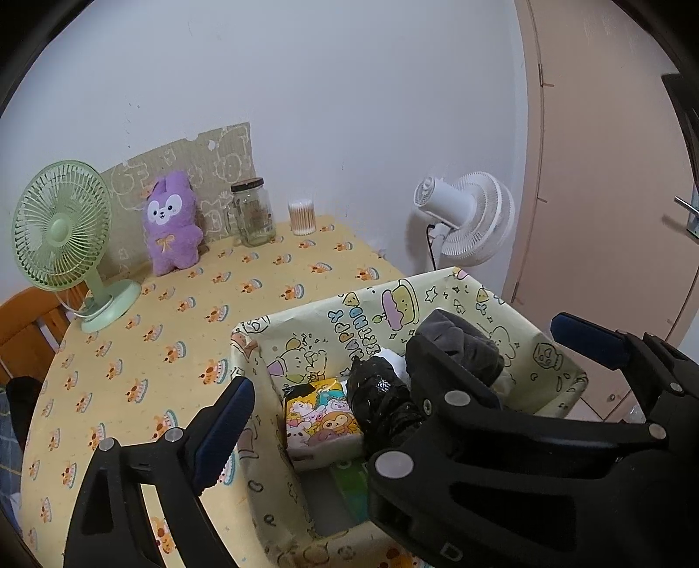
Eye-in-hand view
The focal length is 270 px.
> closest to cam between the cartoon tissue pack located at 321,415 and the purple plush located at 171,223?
The cartoon tissue pack.
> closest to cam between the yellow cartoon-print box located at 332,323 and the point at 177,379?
The yellow cartoon-print box located at 332,323.
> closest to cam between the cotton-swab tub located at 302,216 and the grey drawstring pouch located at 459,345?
The grey drawstring pouch.
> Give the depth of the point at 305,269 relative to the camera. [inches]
About 17.2 in.
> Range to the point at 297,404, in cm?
About 19.2 cm.
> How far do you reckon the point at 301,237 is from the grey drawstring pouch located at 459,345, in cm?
About 49.6 cm.
